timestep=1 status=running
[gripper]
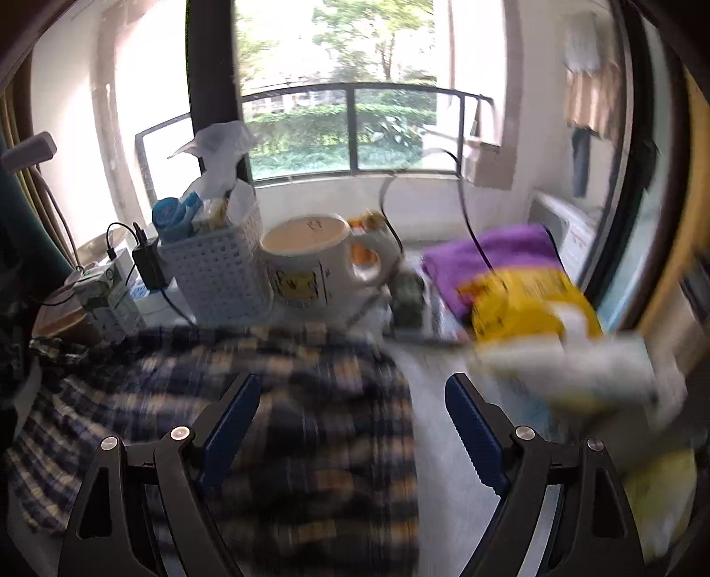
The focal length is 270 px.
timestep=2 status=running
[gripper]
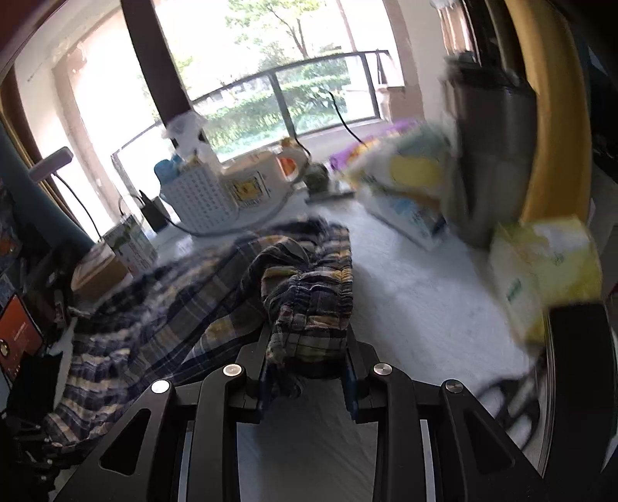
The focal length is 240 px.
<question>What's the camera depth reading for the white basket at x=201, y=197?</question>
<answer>~345 millimetres</answer>
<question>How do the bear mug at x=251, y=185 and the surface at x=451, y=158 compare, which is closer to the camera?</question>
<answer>the surface at x=451, y=158</answer>
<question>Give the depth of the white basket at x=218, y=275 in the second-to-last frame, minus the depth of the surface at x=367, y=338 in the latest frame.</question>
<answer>75 millimetres</answer>
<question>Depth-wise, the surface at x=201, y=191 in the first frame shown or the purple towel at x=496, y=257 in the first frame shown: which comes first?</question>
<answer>the surface at x=201, y=191 in the first frame shown</answer>
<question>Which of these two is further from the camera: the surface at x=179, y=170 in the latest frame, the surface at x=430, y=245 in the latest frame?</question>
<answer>the surface at x=179, y=170 in the latest frame</answer>
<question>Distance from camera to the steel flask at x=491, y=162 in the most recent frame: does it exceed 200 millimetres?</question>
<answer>no</answer>
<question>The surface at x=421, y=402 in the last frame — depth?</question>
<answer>~63 millimetres</answer>
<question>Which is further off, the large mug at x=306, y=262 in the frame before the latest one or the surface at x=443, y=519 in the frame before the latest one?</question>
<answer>the large mug at x=306, y=262 in the frame before the latest one</answer>
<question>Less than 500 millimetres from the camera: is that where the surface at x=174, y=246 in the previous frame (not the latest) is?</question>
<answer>yes</answer>
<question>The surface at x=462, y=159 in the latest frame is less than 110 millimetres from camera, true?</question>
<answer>no</answer>
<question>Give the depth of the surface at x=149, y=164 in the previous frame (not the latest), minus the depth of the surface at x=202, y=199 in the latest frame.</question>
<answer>1031 millimetres</answer>
